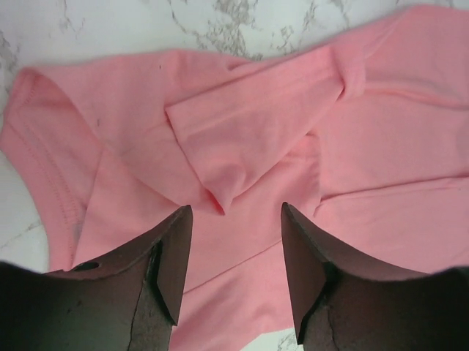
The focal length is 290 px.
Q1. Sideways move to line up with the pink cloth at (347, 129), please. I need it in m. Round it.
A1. Looks like 0.10 metres right.

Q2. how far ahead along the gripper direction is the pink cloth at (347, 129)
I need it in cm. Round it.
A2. 12 centimetres from the fingertips.

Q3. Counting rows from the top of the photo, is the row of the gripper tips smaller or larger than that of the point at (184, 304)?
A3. The row number is smaller for the gripper tips.

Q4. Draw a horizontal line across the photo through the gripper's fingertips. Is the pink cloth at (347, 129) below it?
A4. No.

